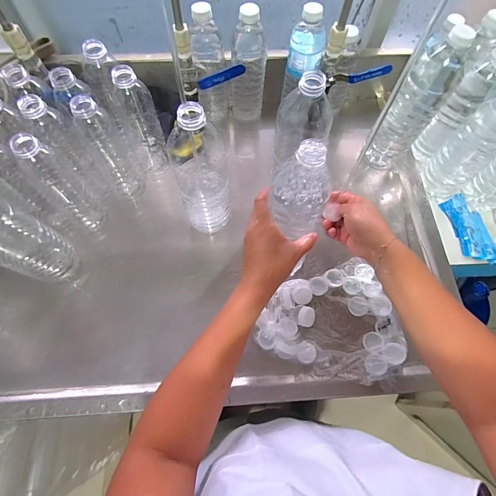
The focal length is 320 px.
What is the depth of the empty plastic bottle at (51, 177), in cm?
49.9
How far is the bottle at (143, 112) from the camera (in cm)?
54.1
